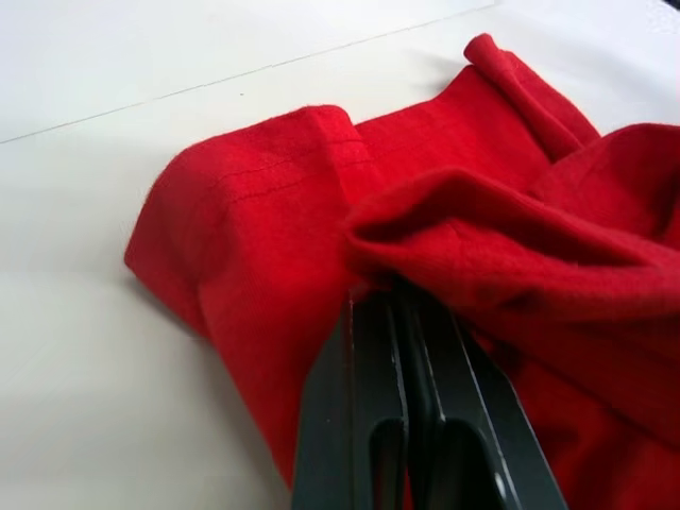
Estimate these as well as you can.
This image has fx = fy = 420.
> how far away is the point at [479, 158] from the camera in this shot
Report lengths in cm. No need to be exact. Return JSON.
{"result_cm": 18}
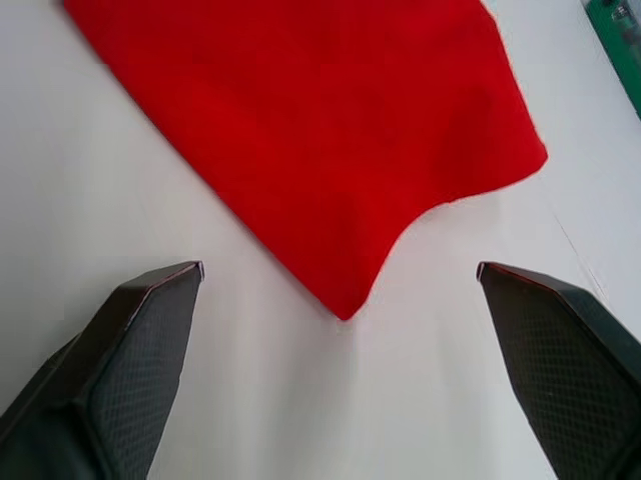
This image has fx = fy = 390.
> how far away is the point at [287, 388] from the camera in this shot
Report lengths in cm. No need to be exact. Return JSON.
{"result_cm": 10}
